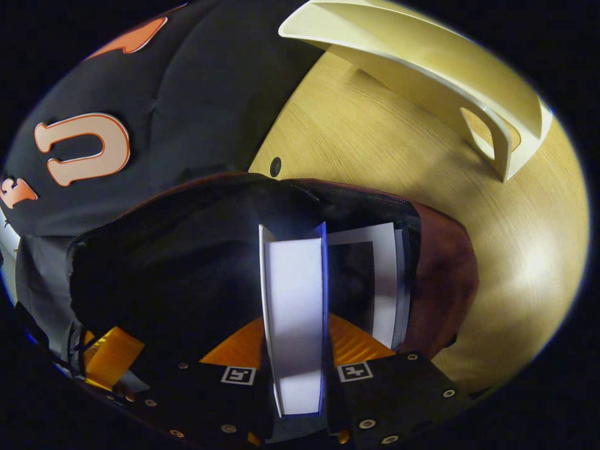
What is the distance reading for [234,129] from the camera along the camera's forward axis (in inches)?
17.64

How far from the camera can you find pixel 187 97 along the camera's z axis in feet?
0.952

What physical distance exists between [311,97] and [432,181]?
345 millimetres

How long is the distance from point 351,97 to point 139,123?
43.9cm

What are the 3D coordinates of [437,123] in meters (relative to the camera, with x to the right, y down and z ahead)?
(0.171, -0.142, 0.176)

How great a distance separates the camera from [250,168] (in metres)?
0.617

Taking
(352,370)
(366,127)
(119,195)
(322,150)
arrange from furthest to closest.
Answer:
(119,195), (322,150), (366,127), (352,370)

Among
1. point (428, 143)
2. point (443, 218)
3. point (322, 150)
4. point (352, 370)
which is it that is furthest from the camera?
point (322, 150)

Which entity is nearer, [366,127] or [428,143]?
[428,143]

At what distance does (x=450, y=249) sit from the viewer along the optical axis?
0.502ft

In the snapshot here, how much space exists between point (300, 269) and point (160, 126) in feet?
1.551

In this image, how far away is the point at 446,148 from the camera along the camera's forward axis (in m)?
0.174

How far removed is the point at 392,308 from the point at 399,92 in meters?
0.326

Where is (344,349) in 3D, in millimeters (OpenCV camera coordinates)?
(24, 73, 85)

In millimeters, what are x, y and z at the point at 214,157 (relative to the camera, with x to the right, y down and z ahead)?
(-237, -219, 506)

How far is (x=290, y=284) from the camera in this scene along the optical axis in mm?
106

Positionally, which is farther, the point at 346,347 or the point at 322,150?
the point at 322,150

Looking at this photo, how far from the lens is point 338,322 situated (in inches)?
4.66

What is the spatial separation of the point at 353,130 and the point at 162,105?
38.4cm

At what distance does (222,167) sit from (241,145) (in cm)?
10.1

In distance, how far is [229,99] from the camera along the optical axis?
0.350 metres

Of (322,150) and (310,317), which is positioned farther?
(322,150)

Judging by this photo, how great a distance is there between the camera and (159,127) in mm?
325
